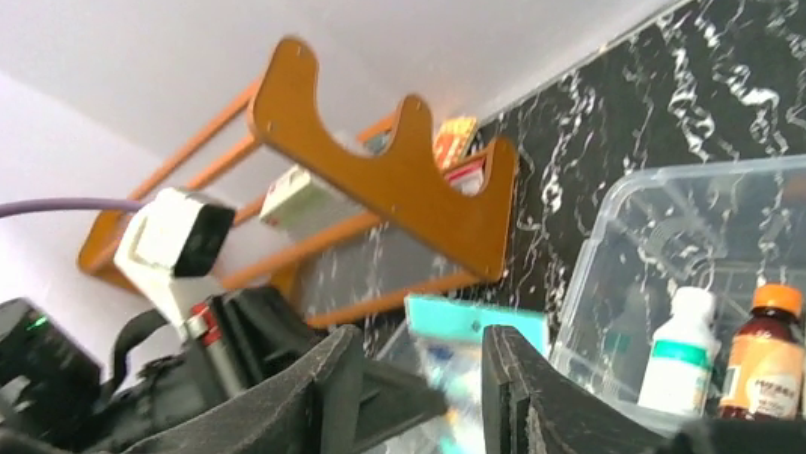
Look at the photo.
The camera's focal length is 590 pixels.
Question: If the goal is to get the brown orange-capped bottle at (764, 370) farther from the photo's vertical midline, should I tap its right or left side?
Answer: left

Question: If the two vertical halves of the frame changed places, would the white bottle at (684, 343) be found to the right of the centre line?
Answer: no

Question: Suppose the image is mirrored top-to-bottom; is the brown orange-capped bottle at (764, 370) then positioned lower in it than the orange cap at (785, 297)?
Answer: no

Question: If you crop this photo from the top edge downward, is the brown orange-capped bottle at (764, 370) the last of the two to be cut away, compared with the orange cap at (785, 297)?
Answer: yes

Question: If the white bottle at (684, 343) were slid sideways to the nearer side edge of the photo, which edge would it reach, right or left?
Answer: right

